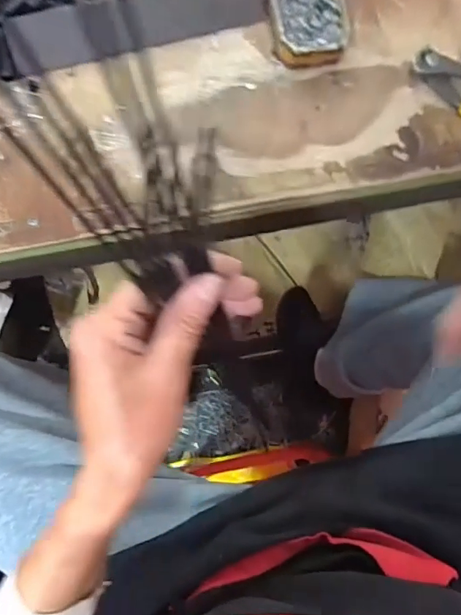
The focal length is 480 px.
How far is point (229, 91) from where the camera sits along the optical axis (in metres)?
0.447

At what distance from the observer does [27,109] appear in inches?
17.41

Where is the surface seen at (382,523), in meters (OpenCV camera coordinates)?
(0.141, 0.201, 0.418)

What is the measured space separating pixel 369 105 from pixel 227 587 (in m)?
0.428

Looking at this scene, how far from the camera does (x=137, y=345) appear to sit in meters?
0.246

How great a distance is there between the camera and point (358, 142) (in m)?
0.433

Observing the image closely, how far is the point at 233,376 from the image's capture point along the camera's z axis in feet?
3.555

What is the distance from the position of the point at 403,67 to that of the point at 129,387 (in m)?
0.383

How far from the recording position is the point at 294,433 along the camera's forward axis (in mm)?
1069

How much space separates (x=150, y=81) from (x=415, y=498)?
44.0 centimetres

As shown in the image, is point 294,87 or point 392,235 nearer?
point 294,87

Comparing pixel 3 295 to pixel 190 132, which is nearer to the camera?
pixel 190 132

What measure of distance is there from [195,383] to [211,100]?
72.5 cm

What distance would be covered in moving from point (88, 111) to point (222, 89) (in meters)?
0.115

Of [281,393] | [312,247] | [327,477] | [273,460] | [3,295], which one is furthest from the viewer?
[312,247]

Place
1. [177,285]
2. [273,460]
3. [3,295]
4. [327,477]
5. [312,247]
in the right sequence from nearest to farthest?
[177,285]
[327,477]
[3,295]
[273,460]
[312,247]

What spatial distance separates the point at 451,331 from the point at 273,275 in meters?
0.869

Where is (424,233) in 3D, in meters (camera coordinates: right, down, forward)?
(0.304, -0.109, 0.783)

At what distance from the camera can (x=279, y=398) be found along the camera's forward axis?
1.071 metres

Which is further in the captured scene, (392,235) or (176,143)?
(392,235)

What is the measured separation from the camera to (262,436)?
102.2 cm

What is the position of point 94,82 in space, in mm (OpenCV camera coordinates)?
(-117, -188, 450)

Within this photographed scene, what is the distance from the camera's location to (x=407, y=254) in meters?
0.790
